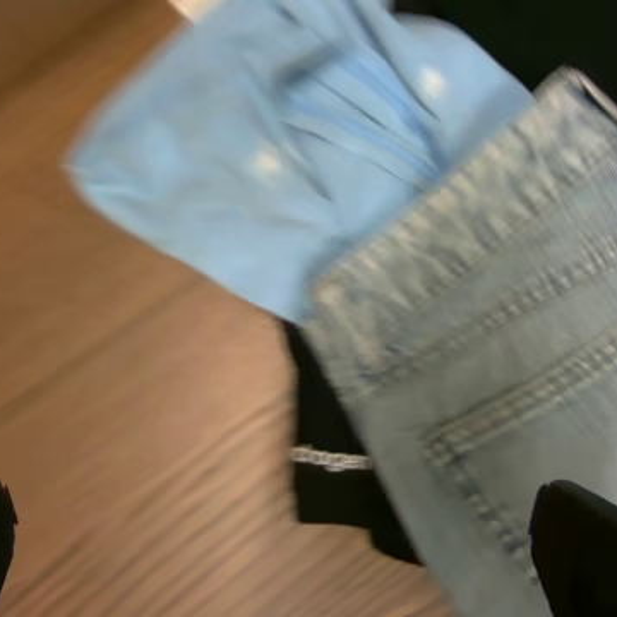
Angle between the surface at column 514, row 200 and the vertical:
79 degrees
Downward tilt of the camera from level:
83 degrees
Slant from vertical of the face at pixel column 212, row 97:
78 degrees
